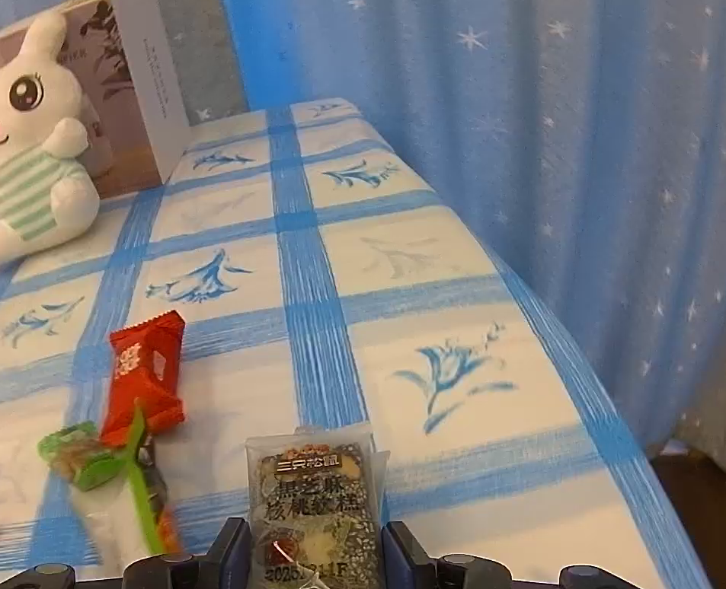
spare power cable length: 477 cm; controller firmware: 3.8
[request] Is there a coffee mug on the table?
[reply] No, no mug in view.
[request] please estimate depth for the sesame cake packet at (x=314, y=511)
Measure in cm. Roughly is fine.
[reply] Approx. 14 centimetres
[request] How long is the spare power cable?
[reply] 477 cm
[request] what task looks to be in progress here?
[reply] The gripper seems to be picking up or placing a wrapped snack on the table.
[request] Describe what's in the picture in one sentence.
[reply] A gripper is at a packaged snack on a blue and white floral tablecloth, with other wrapped treats, a white plush toy and a box nearby and a starry blue curtain behind.
